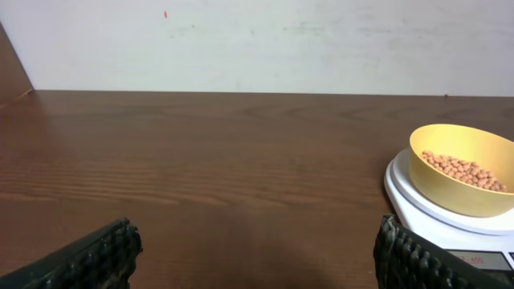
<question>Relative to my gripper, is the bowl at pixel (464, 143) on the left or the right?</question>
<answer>Right, as far as I can tell.</answer>
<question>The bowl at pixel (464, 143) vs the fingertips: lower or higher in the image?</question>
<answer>The bowl at pixel (464, 143) is higher in the image.</answer>
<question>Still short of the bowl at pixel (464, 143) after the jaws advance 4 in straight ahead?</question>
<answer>Yes.</answer>
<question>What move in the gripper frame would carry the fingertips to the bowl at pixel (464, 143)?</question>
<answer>It's 9.8 in right, 2.5 in down and 8.3 in forward in the gripper's frame.</answer>
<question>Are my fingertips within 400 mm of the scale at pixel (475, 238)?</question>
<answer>Yes.</answer>
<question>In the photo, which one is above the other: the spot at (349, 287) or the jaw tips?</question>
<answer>The jaw tips appear above the spot at (349, 287) in the photo.</answer>
